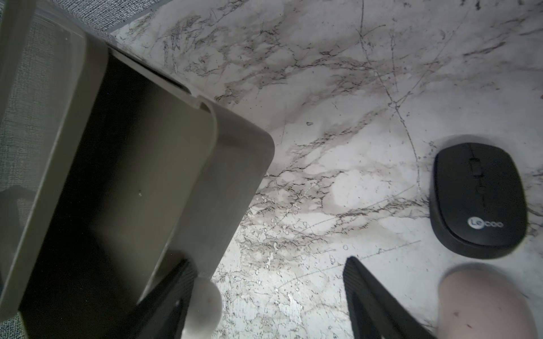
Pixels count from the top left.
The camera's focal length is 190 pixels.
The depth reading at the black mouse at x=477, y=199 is 6.5 inches.
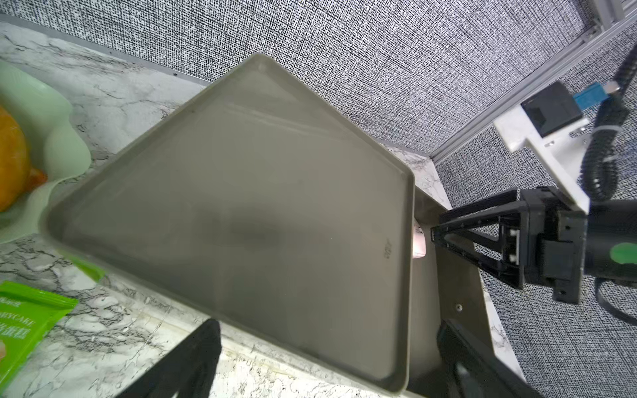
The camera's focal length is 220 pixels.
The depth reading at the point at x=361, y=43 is 18.4 inches.
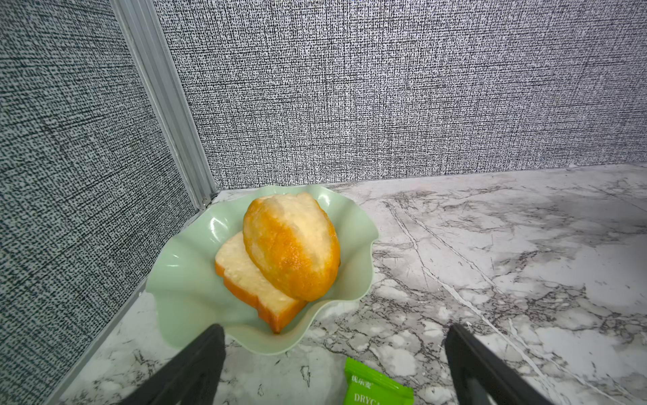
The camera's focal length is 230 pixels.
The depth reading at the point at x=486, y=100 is 17.8 inches.
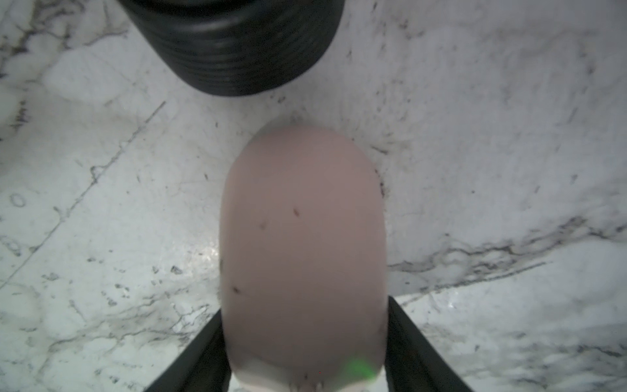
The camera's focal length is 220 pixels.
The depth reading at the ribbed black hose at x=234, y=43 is 2.0 inches.
